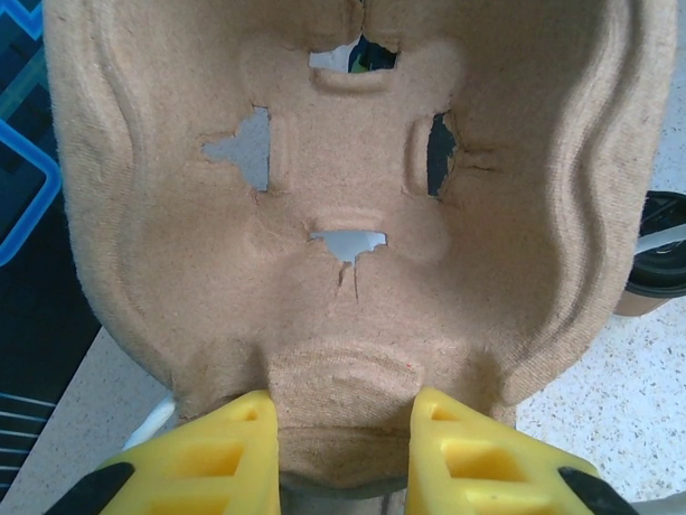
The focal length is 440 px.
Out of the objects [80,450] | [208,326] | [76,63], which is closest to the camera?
[76,63]

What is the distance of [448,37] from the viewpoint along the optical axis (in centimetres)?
9.1

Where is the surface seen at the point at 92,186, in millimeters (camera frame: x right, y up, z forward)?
(-41, 12, 71)

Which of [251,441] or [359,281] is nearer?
[251,441]

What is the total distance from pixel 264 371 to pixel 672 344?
41.8cm

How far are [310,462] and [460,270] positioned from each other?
0.05 meters

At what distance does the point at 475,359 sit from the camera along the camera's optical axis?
0.09 metres

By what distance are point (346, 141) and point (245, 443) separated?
69 millimetres

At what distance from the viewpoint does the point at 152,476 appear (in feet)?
0.20

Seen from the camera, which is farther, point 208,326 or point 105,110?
point 208,326

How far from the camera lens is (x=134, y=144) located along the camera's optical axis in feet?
0.23

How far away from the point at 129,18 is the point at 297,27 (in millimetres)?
35

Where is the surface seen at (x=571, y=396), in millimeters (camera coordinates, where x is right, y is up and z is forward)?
(198, -121, 377)

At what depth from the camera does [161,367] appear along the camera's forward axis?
8.7cm

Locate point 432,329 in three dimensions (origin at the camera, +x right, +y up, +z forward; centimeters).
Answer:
(1.9, -1.5, 9.2)

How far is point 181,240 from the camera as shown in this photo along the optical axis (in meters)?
0.09

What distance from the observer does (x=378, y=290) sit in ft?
0.33

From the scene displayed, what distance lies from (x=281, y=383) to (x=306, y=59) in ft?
0.23

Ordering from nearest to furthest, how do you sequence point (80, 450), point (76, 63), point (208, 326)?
point (76, 63)
point (208, 326)
point (80, 450)

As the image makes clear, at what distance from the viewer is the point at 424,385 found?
89 millimetres

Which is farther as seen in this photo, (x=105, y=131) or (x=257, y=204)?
(x=257, y=204)

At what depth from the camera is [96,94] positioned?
0.217 feet

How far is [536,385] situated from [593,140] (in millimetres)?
46
